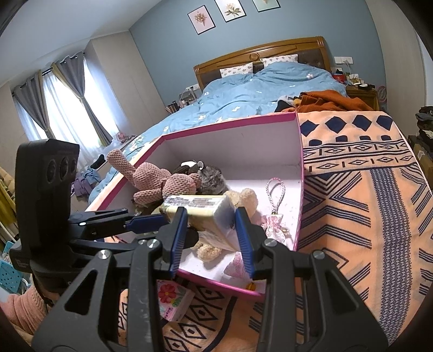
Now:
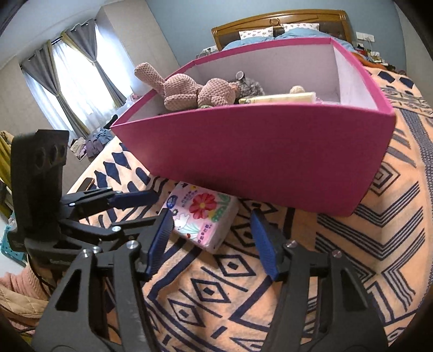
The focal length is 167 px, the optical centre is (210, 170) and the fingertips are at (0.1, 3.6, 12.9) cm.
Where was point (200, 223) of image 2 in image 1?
[165, 306]
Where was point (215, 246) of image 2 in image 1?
[177, 319]
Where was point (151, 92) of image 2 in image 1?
[122, 180]
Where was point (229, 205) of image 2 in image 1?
[184, 296]
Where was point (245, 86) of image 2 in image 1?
[204, 178]
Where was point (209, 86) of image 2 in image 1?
[171, 184]
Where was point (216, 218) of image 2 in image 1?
[175, 304]
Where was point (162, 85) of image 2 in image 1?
[132, 175]
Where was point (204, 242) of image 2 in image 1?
[168, 318]
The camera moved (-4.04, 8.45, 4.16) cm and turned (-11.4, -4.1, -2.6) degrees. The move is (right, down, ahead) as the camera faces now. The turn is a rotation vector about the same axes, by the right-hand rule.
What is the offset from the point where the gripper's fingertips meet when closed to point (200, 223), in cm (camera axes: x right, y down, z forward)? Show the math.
In image 1: (165, 306)
Lens distortion: too large to triangulate
Depth by eye: about 13.8 cm
Right of the camera: about -0.8 cm
Down from the camera: about 4.6 cm
Offset = (right, down, depth) - fingertips = (-0.8, 4.6, 13.8) - (0.1, 3.6, 12.9) = (-0.9, 1.0, 0.9) cm
Would closing now pinch that exact spot? maybe
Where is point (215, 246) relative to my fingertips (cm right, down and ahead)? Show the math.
In image 1: (177, 319)
Lens distortion: too large to triangulate
Depth by eye: about 13.3 cm
Right of the camera: about 0.4 cm
Down from the camera: about 6.6 cm
Offset = (right, down, depth) - fingertips = (0.4, 6.6, 13.3) - (0.1, 3.6, 12.9) = (0.3, 3.0, 0.4) cm
Would closing now pinch that exact spot? no
